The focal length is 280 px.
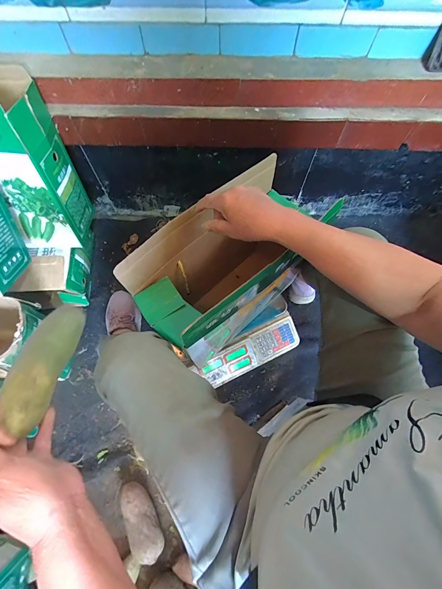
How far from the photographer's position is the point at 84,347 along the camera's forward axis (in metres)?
0.80

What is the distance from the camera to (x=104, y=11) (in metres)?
0.48

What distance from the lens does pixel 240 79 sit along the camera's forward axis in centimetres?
54.4

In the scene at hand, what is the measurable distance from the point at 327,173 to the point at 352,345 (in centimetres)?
55.6

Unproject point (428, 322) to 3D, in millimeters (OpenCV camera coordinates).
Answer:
(250, 34, 341)

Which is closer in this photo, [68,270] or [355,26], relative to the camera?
[355,26]

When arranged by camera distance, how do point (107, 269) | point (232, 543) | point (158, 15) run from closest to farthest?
point (232, 543) → point (158, 15) → point (107, 269)

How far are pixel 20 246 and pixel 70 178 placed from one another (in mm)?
192

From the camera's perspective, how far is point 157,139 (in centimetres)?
64.3

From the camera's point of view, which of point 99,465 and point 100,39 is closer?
point 100,39

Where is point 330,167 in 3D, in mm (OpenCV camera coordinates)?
(296, -343, 762)

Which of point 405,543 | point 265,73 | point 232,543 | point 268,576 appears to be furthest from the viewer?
point 265,73

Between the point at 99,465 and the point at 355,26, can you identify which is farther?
the point at 99,465

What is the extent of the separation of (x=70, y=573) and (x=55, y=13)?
766mm

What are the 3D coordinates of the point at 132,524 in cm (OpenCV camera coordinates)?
(-19.0, 49.5, 60.8)

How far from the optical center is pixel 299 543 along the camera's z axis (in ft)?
0.70

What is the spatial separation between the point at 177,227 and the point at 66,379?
1.870 ft

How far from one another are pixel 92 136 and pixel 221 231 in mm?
452

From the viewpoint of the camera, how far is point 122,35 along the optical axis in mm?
515

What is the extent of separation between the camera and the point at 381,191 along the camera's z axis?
33.39 inches

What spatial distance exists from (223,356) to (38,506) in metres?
0.54

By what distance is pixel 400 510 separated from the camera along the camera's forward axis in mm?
193

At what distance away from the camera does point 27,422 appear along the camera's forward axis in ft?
0.95
